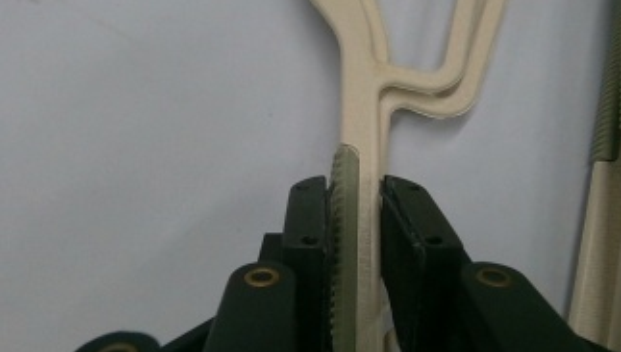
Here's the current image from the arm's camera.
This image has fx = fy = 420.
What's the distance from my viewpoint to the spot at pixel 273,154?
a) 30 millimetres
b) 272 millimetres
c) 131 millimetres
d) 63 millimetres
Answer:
c
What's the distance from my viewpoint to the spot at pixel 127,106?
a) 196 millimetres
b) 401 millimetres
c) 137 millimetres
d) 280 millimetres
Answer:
c
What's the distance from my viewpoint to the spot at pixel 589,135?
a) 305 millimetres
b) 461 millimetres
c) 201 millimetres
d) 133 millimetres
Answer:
d
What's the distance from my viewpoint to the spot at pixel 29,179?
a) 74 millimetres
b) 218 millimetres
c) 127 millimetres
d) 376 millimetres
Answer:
c
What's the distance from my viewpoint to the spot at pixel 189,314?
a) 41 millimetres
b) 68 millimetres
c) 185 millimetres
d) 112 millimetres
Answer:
d
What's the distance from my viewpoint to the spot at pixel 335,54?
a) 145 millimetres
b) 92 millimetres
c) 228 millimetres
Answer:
a
